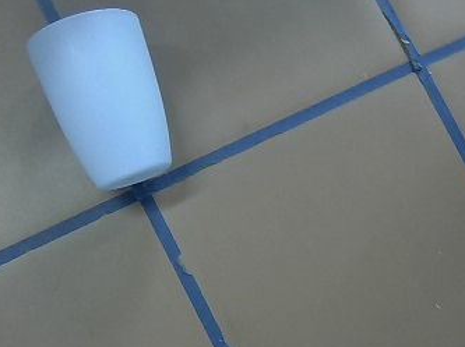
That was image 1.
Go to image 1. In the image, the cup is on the left.
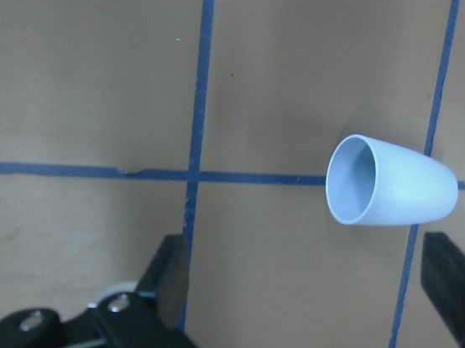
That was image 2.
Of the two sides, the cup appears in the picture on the right.
